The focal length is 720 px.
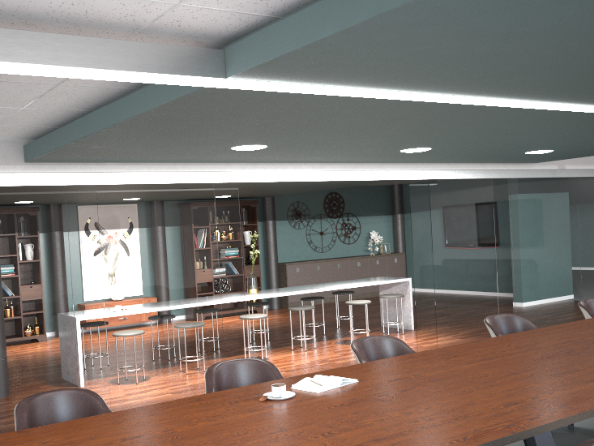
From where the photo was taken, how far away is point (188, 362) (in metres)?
5.85

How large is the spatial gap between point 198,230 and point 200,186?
0.37 m

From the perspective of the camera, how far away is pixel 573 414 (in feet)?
8.85

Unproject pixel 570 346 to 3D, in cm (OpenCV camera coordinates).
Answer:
(153, 69, 407)

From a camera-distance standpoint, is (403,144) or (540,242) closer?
(403,144)

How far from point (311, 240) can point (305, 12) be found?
38.2ft

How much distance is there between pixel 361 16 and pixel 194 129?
202 centimetres

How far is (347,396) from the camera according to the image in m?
3.14

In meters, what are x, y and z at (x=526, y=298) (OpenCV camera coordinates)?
(2.64, 0.88, 8.38)

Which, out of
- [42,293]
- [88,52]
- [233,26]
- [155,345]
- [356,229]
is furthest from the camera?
[356,229]

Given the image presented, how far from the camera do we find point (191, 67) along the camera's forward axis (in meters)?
2.62

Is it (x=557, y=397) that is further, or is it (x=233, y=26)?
(x=557, y=397)

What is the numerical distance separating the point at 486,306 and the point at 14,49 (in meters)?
6.62

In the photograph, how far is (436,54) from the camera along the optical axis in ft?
8.35

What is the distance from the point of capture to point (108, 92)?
3590mm

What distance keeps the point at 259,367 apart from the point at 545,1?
248 centimetres

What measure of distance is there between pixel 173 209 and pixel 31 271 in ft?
4.06

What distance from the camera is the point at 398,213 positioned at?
589 inches

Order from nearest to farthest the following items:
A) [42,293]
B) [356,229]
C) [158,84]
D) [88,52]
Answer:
1. [88,52]
2. [158,84]
3. [42,293]
4. [356,229]

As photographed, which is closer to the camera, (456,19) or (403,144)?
(456,19)

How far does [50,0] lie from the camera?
2.18 metres

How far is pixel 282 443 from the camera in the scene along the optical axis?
2505mm

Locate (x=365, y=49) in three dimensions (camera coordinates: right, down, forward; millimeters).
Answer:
(225, -568, 2394)
